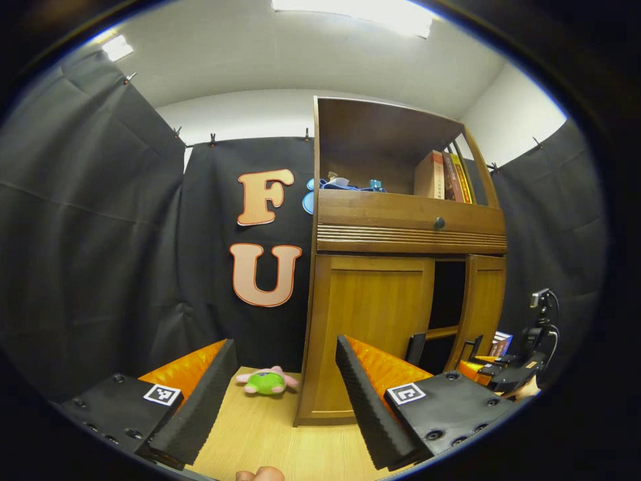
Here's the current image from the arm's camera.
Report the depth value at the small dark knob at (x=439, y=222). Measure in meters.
Somewhere near 0.462 m.
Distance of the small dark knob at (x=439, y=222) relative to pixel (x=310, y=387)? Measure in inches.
I'd say 21.3 in.
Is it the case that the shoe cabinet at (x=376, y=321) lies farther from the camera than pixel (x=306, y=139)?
No
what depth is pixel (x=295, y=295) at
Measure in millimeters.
Around 899 mm.
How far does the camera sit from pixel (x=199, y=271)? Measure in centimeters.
About 90.4 cm.
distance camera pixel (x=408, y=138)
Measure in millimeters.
I'd say 771 mm.
